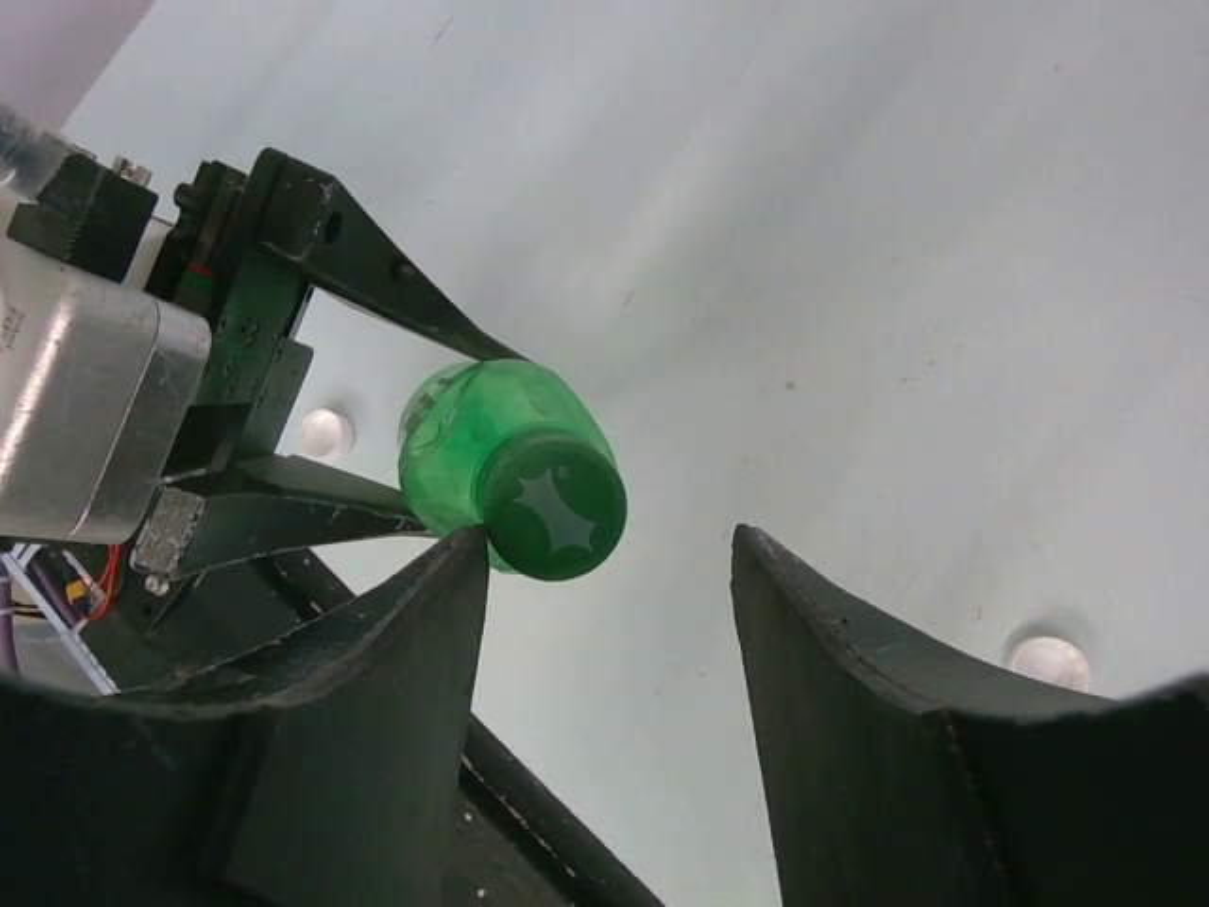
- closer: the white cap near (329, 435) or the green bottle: green bottle
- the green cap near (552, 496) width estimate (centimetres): 2.9
